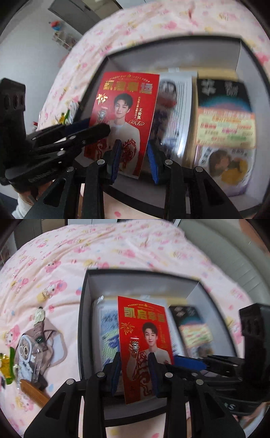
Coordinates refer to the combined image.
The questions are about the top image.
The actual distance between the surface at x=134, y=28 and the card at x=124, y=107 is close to 480 millimeters.
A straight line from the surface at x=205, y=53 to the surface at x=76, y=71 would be 632 millimeters long.
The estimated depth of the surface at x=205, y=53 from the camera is 130 millimeters.
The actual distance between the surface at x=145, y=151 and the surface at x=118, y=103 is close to 69 millimeters.
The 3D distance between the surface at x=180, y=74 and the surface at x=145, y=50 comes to 81 millimeters.
